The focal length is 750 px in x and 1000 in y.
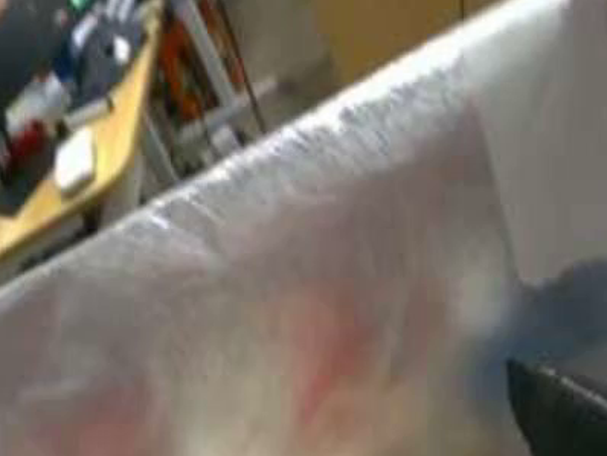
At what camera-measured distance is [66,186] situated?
120.9cm

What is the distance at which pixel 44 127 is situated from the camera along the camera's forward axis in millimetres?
1463

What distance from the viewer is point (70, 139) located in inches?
51.37

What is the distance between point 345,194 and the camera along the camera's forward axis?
32.9 cm

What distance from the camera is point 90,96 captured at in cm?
144.8
